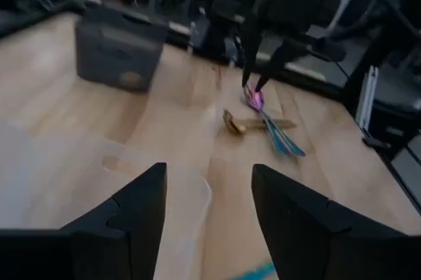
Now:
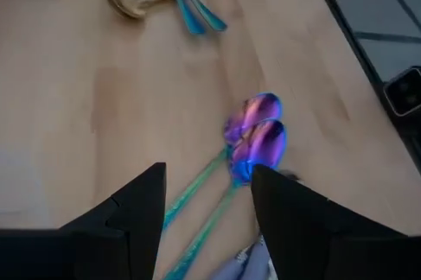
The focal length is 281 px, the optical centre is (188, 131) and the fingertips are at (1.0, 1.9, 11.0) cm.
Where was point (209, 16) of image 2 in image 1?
[292, 145]
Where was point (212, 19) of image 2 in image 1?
[294, 147]
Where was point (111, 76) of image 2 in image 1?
[221, 164]
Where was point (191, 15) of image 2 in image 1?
[279, 141]
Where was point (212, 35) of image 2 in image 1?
[293, 158]
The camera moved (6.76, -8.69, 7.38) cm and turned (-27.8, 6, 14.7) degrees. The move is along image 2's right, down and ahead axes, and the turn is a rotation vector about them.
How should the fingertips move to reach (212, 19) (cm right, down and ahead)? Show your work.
Match in image 1: (294, 147)
Lens distortion: small
Without the rotation = (294, 147) rotated by (27.8, -6, -14.7) degrees = (254, -21)
Shift in x = 254 - 212 = 42 px
Pixels from centre = 254 - 188 = 66 px
Depth = (focal length * move right - pixels from centre * move ahead) / shift = (281 * 6.76 - 66 * 7.38) / 42 = (1899.56 - 487.08) / 42 = 1412.48 / 42 = 33.6 cm
Right of the camera = (x - centre x) * depth / focal length = (212 - 188) * 33.6 / 281 = 2.9 cm
Down from the camera = (y - centre y) * depth / focal length = (19 - 131) * 33.6 / 281 = -13.4 cm
From the fingertips = (right, down, depth) - fingertips = (2.9, -13.4, 33.6) - (1.0, 1.9, 11.0) = (1.9, -15.3, 22.6) cm
Would the fingertips close on that exact spot? no
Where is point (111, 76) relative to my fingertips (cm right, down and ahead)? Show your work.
Match in image 1: (221, 164)
Lens distortion: small
Without the rotation = (221, 164) rotated by (27.8, -6, -14.7) degrees = (182, 18)
Shift in x = 182 - 111 = 71 px
Pixels from centre = 182 - 188 = -6 px
Depth = (focal length * move right - pixels from centre * move ahead) / shift = (281 * 6.76 - (-6) * 7.38) / 71 = (1899.56 - (-44.28)) / 71 = 1943.84 / 71 = 27.4 cm
Right of the camera = (x - centre x) * depth / focal length = (111 - 188) * 27.4 / 281 = -7.5 cm
Down from the camera = (y - centre y) * depth / focal length = (76 - 131) * 27.4 / 281 = -5.4 cm
From the fingertips = (right, down, depth) - fingertips = (-7.5, -5.4, 27.4) - (1.0, 1.9, 11.0) = (-8.5, -7.3, 16.4) cm
Would the fingertips close on that exact spot? no
